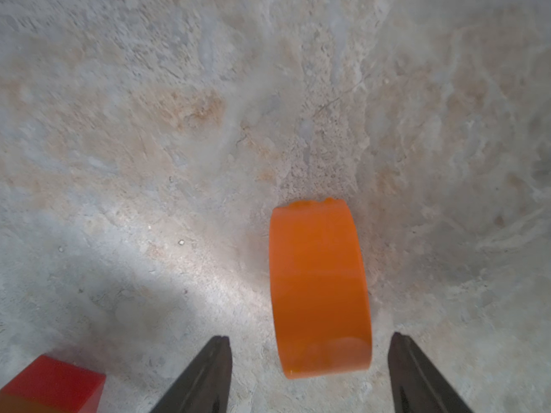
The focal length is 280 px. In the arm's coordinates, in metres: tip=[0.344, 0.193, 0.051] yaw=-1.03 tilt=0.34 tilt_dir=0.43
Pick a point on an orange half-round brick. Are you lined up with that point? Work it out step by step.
Orange half-round brick: pixel (317, 281)
Where the gripper would land: (310, 338)
Offset right in the image ≈ 0.003 m
Offset up in the image ≈ 0.019 m
Image right, in the arm's axes = (cos(yaw), sin(yaw)) = (cos(-1.03), sin(-1.03)) = (0.515, -0.857)
Image up, in the arm's axes = (-sin(yaw), cos(yaw)) = (0.857, 0.515)
Move = offset right × image right + offset up × image up = 0.003 × (0.515, -0.857) + 0.019 × (0.857, 0.515) = (0.018, 0.007) m
New position = tip + move = (0.344, 0.193) + (0.018, 0.007) = (0.362, 0.200) m
Distance to move = √(0.018² + 0.007²) = 0.019 m
Lined up (within 0.02 m)? 0.019 < 0.02, so yes
